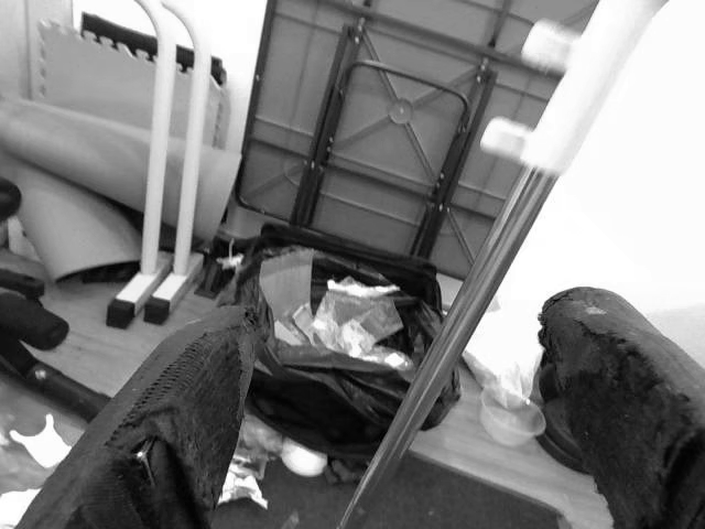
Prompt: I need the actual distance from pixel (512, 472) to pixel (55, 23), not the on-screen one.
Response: Somewhere around 165.1 cm.

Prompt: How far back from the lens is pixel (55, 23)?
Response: Depth: 124.2 cm.

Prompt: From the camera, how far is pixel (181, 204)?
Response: Somewhere near 114.5 cm.

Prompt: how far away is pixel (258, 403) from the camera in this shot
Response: Looks like 85.0 cm.

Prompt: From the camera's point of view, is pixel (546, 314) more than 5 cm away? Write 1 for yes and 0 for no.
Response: 1

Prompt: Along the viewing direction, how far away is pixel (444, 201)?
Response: 125.3 cm from the camera.

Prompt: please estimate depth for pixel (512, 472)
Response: It's roughly 99.8 cm from the lens.

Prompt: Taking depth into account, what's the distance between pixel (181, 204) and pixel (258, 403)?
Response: Estimated: 57.1 cm.

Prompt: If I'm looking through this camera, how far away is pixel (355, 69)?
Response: Somewhere near 119.4 cm.

